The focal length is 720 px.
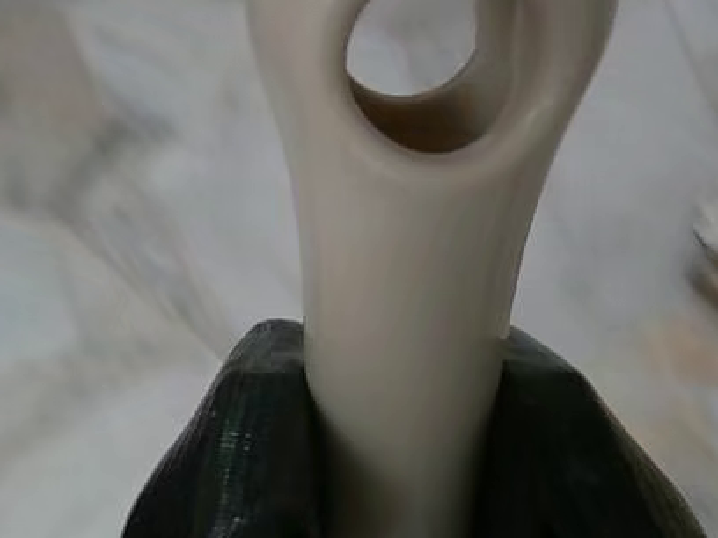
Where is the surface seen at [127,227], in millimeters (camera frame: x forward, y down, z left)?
(889, -51, 289)

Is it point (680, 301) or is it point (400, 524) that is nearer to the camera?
point (400, 524)

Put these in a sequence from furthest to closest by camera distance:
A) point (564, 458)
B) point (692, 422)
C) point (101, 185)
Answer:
1. point (101, 185)
2. point (692, 422)
3. point (564, 458)

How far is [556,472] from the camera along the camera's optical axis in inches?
2.51

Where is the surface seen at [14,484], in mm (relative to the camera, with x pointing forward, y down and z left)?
(791, 245, 391)

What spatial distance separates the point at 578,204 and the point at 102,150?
23.82 inches

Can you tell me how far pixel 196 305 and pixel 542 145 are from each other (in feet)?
2.63

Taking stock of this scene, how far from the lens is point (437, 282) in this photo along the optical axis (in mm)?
62

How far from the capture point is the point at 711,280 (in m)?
0.77

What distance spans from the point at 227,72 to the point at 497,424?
3.133ft

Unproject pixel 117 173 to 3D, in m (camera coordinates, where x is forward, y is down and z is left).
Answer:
(0.926, -0.124, 0.314)

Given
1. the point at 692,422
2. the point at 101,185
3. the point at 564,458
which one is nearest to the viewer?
the point at 564,458

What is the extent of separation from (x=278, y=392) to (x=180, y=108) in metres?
0.94

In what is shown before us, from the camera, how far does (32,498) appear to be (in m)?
0.78

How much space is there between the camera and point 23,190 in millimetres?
938

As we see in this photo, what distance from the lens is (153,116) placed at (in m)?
0.96

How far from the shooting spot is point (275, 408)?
6.7 cm

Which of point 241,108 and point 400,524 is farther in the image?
point 241,108

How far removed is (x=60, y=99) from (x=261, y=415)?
41.22 inches

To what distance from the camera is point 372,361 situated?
0.07 m

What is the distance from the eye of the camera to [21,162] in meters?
0.96

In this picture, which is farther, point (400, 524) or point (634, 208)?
point (634, 208)
